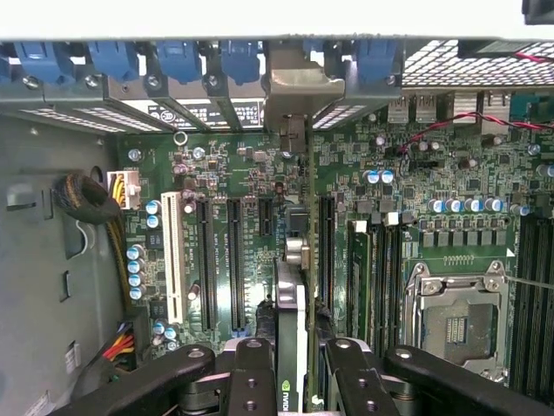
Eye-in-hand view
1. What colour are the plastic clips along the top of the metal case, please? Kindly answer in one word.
Blue
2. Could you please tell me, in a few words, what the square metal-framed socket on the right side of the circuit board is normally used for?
Holding a computer processor
3. The gpu near x=292, y=321 and pixel x=126, y=121: which of them is farther from the lens? Return JSON.
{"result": "pixel x=126, y=121"}
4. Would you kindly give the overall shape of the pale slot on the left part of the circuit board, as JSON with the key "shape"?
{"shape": "long thin rectangle"}
5. What's the distance from my viewpoint to the motherboard near x=415, y=173? Use millimeters. A rough figure will do. Return JSON.
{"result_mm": 234}
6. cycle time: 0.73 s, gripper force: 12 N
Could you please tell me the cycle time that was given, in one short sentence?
The cycle time given was 0.73 s.
